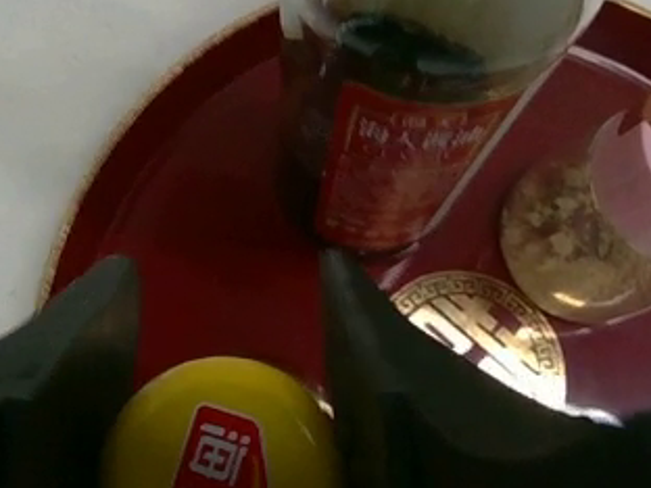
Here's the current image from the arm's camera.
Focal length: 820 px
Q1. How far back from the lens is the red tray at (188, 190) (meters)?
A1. 0.310

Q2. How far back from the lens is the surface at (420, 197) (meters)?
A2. 0.218

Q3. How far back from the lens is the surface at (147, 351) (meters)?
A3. 0.296

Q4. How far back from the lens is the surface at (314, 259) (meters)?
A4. 0.308

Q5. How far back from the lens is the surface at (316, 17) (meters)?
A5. 0.158

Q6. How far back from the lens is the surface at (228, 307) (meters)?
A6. 0.301

